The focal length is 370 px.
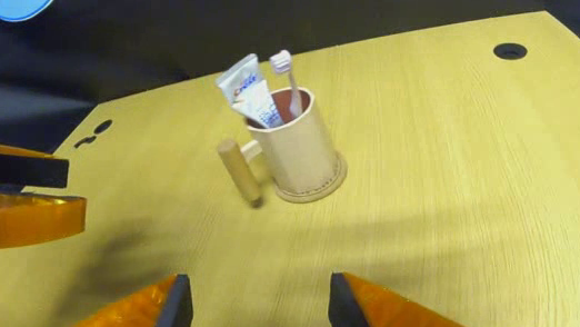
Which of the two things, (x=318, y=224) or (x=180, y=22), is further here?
(x=180, y=22)

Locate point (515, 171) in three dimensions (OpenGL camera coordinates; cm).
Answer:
(22.8, -1.6, -30.8)

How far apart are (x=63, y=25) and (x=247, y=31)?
1.285 ft

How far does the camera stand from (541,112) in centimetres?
34.3

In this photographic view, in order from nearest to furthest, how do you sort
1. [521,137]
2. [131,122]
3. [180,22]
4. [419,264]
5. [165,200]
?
[419,264] < [521,137] < [165,200] < [180,22] < [131,122]

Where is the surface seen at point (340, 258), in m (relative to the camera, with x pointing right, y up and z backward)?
(0.048, -0.100, -0.317)

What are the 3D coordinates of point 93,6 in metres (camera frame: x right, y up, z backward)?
(-0.369, 0.336, -0.540)

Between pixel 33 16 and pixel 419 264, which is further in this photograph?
pixel 33 16

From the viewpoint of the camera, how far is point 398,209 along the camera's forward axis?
33.5 centimetres

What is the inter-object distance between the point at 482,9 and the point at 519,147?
0.350 meters

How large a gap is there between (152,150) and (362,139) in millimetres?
351

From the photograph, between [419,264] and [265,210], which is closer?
[419,264]

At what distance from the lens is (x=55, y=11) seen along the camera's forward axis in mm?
542

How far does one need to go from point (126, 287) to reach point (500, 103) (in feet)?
1.673

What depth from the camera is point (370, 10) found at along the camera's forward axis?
54.8cm

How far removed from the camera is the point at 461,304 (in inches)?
9.46

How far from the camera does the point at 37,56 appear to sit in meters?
0.639

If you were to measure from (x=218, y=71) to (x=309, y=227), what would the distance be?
18.65 inches

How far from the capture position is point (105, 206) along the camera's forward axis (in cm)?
50.0

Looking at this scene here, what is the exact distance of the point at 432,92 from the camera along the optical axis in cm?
44.5

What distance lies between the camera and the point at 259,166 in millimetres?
459

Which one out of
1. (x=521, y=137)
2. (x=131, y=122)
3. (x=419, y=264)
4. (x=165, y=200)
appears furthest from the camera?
(x=131, y=122)

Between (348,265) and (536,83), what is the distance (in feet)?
1.152
